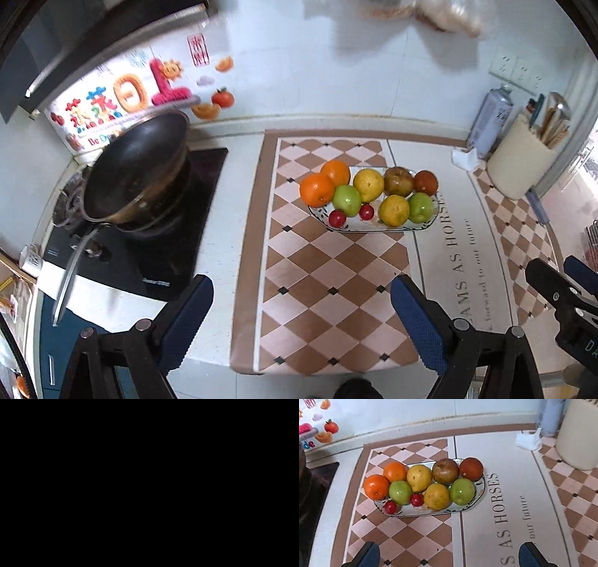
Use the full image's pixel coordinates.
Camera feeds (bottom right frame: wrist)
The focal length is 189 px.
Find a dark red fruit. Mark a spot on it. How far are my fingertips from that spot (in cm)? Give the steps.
Where the fingertips would meet: at (450, 543), depth ≈ 12.9 cm
Dark red fruit: at (471, 469), depth ≈ 41.7 cm
Forward = object depth − fingertip depth = 41.7 − 12.9 = 28.8 cm
Right of the fingertips ≈ 5.0 cm
Down from the fingertips ≈ -8.7 cm
Straight-line distance = √(forward² + right² + down²) = √(28.8² + 5.0² + (-8.7)²) = 30.5 cm
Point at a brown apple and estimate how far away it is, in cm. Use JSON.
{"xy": [446, 471], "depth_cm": 42.6}
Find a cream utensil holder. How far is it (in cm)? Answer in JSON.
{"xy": [587, 431], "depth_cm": 35.7}
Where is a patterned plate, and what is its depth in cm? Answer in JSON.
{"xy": [482, 488], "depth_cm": 43.1}
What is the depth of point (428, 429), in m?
0.604
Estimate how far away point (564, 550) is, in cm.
33.9
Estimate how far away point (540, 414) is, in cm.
50.8
